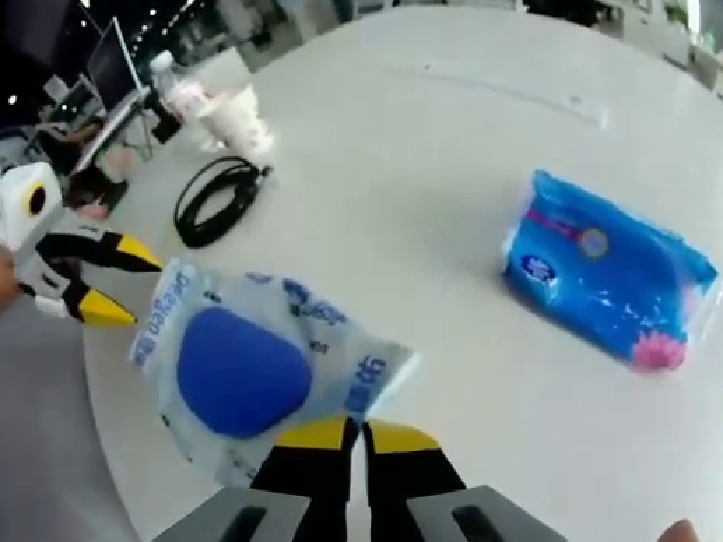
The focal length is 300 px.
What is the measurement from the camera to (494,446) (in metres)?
0.11

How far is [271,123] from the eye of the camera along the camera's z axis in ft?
1.17

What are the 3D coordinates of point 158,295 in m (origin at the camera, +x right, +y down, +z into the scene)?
(-0.164, 0.017, 0.199)

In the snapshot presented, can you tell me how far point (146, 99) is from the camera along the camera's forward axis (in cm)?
49.7

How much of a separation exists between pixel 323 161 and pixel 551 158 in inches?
7.88

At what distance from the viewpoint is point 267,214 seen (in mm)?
245

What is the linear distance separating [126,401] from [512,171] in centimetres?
37.7

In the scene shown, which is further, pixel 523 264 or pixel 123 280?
pixel 123 280

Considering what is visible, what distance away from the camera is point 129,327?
233mm

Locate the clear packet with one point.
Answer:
(258, 369)

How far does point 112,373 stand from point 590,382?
0.39 metres

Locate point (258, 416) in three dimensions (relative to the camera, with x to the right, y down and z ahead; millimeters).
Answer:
(-55, 78, 138)

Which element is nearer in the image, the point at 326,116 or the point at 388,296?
the point at 388,296

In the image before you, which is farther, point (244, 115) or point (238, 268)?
point (244, 115)

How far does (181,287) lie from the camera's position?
0.673 feet

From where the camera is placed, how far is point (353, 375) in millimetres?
135

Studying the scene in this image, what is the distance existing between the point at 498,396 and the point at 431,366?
38 mm

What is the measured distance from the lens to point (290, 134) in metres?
0.32
